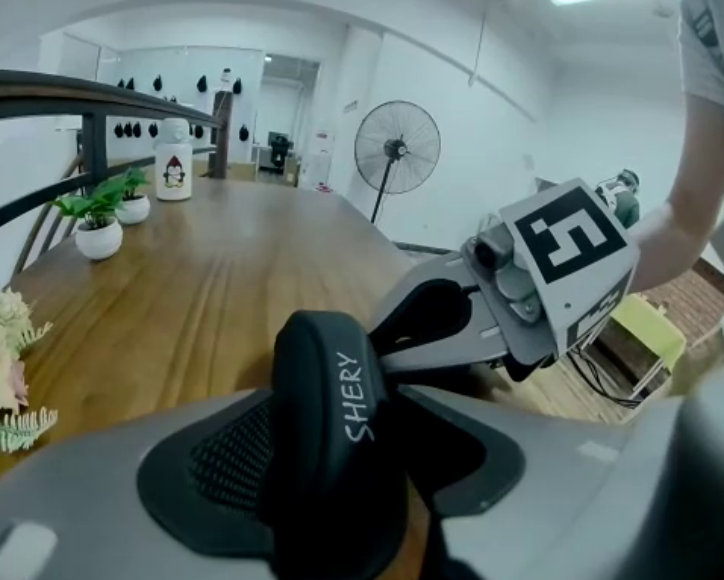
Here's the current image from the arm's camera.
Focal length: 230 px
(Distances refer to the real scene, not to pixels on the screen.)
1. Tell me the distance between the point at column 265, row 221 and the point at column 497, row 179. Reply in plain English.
Straight-line distance, the point at column 265, row 221 to the point at column 497, row 179: 10.2ft.
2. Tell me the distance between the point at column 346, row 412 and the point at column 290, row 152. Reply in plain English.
Straight-line distance, the point at column 346, row 412 to the point at column 290, row 152: 17.3ft.
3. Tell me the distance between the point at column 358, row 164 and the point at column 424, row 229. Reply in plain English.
Straight-line distance, the point at column 358, row 164 to the point at column 424, row 229: 3.9ft.
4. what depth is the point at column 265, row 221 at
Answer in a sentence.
The point at column 265, row 221 appears at a camera distance of 1.3ft.
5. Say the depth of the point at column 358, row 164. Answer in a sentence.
From where the picture was taken, the point at column 358, row 164 is about 5.9ft away.
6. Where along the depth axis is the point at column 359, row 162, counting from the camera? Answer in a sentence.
Relative to the camera, the point at column 359, row 162 sits at a depth of 5.9ft.
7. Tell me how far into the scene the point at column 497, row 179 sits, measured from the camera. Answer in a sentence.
The point at column 497, row 179 has a depth from the camera of 8.3ft.
